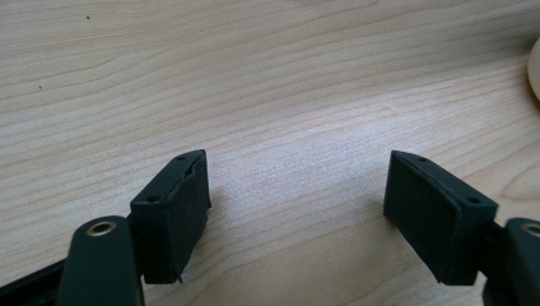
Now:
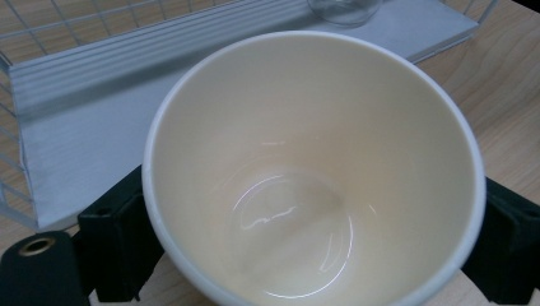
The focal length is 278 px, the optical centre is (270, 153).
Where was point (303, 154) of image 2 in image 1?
out of view
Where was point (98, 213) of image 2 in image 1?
on the gripper
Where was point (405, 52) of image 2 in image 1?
out of view
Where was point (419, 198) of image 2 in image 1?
out of view
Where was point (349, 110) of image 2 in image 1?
out of view
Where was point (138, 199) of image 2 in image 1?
on the gripper
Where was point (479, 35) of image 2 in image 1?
out of view
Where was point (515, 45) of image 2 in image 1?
out of view
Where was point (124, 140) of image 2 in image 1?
out of view
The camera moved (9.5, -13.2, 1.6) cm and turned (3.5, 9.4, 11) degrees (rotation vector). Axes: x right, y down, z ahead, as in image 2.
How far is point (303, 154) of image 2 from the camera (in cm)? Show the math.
Same point in image 1: out of view, so can't triangulate
Estimated depth ≈ 13.2 cm
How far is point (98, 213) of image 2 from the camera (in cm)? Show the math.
Same point in image 1: it moves with the camera, so can't triangulate
Estimated depth ≈ 6.2 cm
